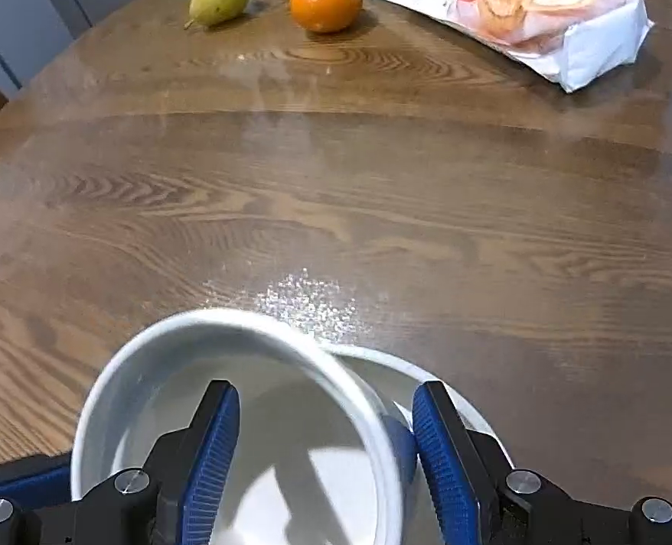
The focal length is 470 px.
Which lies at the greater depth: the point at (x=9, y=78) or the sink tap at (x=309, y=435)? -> sink tap not found
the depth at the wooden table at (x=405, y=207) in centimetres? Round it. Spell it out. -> twenty-five centimetres
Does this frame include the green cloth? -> no
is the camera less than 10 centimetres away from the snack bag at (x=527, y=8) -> no
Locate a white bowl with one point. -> (x=252, y=482)
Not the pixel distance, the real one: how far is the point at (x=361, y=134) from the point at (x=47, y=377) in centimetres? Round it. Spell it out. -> twenty-five centimetres
